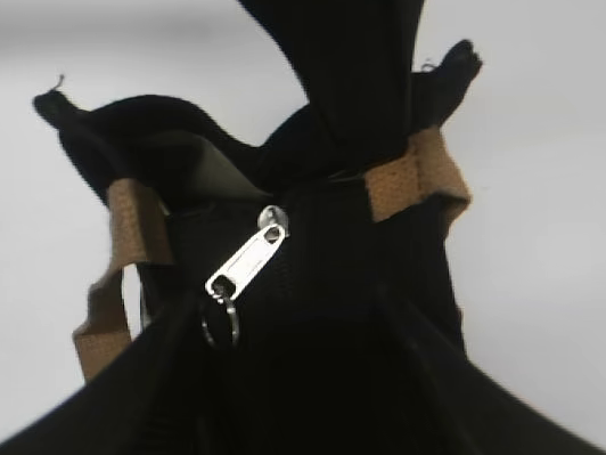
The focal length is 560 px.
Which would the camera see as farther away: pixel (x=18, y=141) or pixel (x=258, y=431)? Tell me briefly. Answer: Measured from the camera, the farther of pixel (x=18, y=141) and pixel (x=258, y=431) is pixel (x=18, y=141).
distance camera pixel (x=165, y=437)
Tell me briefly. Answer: Pixel (x=165, y=437) has a depth from the camera of 8.6cm.
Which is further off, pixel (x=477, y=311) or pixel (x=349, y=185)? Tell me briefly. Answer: Seen from the camera, of pixel (x=477, y=311) and pixel (x=349, y=185) the further one is pixel (x=477, y=311).
